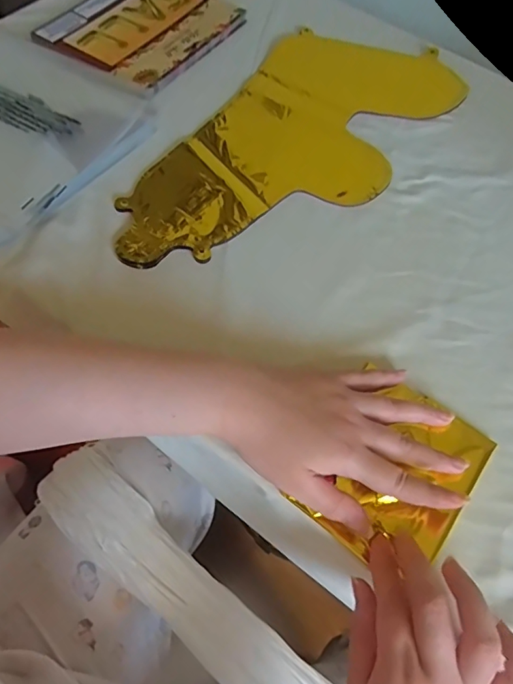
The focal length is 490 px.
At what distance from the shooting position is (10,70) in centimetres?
52.2

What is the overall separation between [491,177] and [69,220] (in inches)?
16.63

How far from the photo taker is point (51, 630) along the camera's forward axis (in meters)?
0.436

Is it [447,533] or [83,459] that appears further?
[83,459]

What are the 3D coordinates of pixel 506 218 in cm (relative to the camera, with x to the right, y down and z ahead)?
(24.6, -12.1, 47.9)

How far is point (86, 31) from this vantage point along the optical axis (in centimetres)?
57.3

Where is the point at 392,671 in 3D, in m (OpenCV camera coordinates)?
(0.076, 0.184, 0.271)

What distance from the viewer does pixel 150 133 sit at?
49.8 centimetres

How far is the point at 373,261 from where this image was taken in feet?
1.445

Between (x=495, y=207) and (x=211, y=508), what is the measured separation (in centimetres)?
45.2

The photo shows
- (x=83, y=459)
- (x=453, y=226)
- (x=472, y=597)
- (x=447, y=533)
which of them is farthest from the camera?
(x=83, y=459)

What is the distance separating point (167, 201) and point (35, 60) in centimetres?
24.2

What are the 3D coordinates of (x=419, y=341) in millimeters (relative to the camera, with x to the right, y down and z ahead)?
(136, -1, 405)

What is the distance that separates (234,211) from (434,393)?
241 mm

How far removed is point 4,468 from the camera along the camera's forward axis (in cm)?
66.9

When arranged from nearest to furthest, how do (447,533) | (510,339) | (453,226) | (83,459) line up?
(447,533)
(510,339)
(453,226)
(83,459)

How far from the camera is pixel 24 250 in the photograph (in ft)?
1.392

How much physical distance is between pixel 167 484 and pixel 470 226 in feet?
1.314

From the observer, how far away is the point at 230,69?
1.867 ft

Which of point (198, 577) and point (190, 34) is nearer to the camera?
point (198, 577)

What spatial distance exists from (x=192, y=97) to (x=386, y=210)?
25.2cm

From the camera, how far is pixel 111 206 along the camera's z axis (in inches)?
17.90

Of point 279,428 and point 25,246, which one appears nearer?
point 279,428
